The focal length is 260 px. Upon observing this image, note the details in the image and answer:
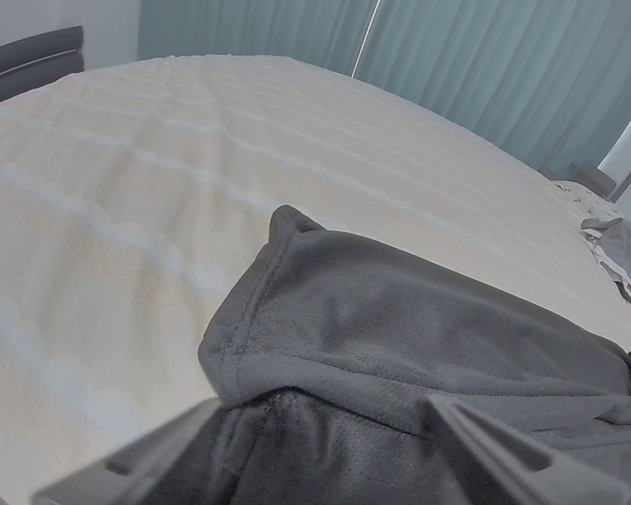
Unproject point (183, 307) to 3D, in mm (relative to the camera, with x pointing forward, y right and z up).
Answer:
(108, -60, -24)

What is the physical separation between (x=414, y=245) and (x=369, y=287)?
6.9 centimetres

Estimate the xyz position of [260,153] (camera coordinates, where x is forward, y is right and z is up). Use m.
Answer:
(0.228, -0.051, 0.091)

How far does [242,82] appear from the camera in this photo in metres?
0.437

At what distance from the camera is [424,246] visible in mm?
192

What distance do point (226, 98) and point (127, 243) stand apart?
11.89 inches

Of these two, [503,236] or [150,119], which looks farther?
[503,236]

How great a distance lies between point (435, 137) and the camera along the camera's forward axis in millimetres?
546

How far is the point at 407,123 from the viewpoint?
551 mm

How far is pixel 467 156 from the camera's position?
0.518 metres

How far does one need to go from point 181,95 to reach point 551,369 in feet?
1.641

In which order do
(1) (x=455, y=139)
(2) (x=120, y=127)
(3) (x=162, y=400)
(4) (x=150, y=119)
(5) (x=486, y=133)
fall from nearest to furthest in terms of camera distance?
1. (3) (x=162, y=400)
2. (2) (x=120, y=127)
3. (4) (x=150, y=119)
4. (1) (x=455, y=139)
5. (5) (x=486, y=133)

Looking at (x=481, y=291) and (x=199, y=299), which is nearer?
(x=199, y=299)

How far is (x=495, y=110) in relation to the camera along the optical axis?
3.942 feet

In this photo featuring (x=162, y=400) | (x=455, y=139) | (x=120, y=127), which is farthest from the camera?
(x=455, y=139)

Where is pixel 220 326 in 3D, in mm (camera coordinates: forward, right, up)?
(103, -41, -31)

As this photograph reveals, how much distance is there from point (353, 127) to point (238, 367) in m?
0.380

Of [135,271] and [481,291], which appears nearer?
[135,271]

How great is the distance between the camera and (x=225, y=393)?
0.090 m

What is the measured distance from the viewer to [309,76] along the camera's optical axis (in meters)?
0.709

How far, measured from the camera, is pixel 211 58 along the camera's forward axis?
0.628 meters

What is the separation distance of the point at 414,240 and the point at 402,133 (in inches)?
13.91

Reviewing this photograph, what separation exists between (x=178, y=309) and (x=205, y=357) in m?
0.027
